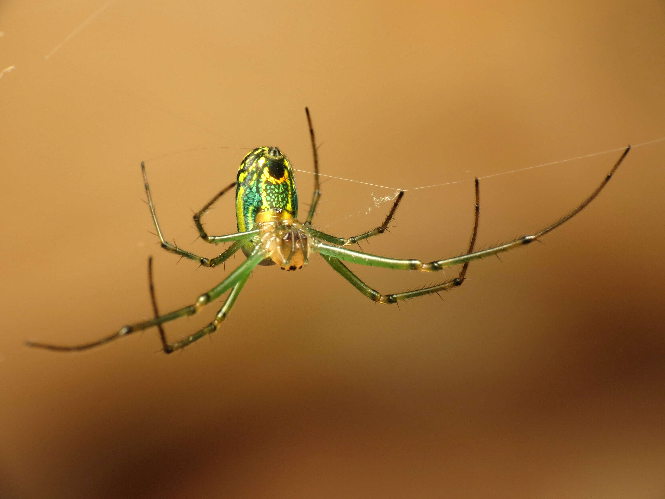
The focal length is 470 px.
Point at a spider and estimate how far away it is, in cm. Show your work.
Pixel: (297, 243)
Edges: (31, 345), (613, 173)
Apparent size = √((613 − 31)² + (345 − 173)²) = 607 px
True size ≈ 3.0 cm
Depth = focal length × true size ÷ apparent size = 470 × 3.0 ÷ 607 = 2.3 cm
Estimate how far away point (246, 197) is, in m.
0.023
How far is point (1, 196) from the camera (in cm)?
3.2
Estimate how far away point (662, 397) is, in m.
0.031
